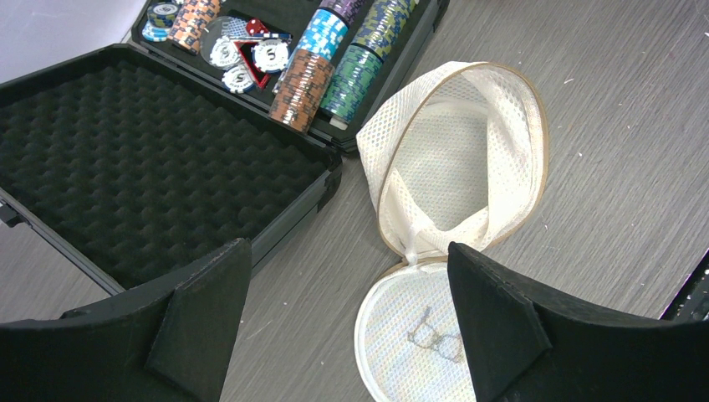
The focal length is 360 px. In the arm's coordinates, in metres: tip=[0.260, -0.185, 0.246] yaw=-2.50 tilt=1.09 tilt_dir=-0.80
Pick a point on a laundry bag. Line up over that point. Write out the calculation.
Laundry bag: pixel (454, 144)
Where the gripper would land: (406, 265)
Offset right in the picture ≈ 0.053 m
Offset up in the picture ≈ 0.124 m
Picture right, in the arm's axes = (cos(yaw), sin(yaw)) = (cos(-2.50), sin(-2.50)) = (-0.801, -0.598)
Picture up, in the arm's axes = (-sin(yaw), cos(yaw)) = (0.598, -0.801)
Move = offset right * picture right + offset up * picture up = 0.053 * (-0.801, -0.598) + 0.124 * (0.598, -0.801) = (0.032, -0.131) m
Target = tip + move = (0.260, -0.185) + (0.032, -0.131) = (0.292, -0.316) m
Length of the move = sqrt(0.032^2 + (-0.131)^2) = 0.135 m
Lined up to begin with (within 0.02 m)? 0.135 >= 0.02, so no
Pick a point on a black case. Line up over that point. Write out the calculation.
Black case: pixel (154, 171)
Where the gripper would land: (406, 265)
Offset right in the picture ≈ -0.222 m
Offset up in the picture ≈ 0.086 m
Picture right, in the arm's axes = (cos(yaw), sin(yaw)) = (cos(-2.50), sin(-2.50)) = (-0.801, -0.598)
Picture up, in the arm's axes = (-sin(yaw), cos(yaw)) = (0.598, -0.801)
Move = offset right * picture right + offset up * picture up = -0.222 * (-0.801, -0.598) + 0.086 * (0.598, -0.801) = (0.229, 0.064) m
Target = tip + move = (0.260, -0.185) + (0.229, 0.064) = (0.489, -0.121) m
Length of the move = sqrt(0.229^2 + 0.064^2) = 0.238 m
Lined up to begin with (within 0.02 m)? 0.238 >= 0.02, so no
